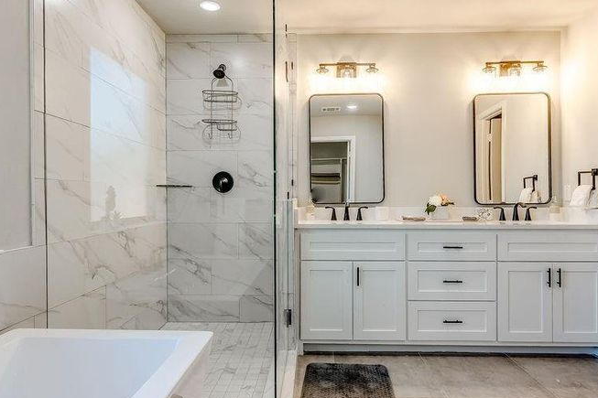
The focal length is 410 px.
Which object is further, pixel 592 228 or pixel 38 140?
pixel 592 228

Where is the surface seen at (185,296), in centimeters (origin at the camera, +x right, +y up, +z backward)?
(-69, -60, -254)

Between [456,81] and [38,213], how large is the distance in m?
2.98

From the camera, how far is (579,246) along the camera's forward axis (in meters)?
2.71

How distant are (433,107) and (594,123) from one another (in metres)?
1.10

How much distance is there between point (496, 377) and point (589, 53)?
91.8 inches

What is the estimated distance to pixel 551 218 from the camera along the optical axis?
3.17m

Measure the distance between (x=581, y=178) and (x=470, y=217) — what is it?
2.68 feet

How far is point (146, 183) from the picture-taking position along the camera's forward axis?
2.42 metres

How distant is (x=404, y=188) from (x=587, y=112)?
1.39m

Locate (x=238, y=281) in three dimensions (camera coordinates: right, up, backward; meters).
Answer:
(-0.38, -0.51, -2.59)

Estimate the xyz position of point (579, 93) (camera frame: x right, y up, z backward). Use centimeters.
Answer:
(208, 78, -304)

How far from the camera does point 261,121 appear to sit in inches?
92.6

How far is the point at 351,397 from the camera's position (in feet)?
7.19

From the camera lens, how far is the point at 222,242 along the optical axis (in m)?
2.59

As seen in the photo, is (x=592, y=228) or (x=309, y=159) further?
(x=309, y=159)

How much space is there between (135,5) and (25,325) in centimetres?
177

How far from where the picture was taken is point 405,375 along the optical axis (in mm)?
2481

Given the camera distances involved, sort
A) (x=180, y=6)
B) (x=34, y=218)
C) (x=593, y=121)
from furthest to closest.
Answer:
(x=593, y=121), (x=180, y=6), (x=34, y=218)

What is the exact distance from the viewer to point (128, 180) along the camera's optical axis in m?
2.31

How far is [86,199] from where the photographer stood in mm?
2049

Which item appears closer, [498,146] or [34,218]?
[34,218]

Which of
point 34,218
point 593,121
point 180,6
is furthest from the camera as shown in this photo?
point 593,121
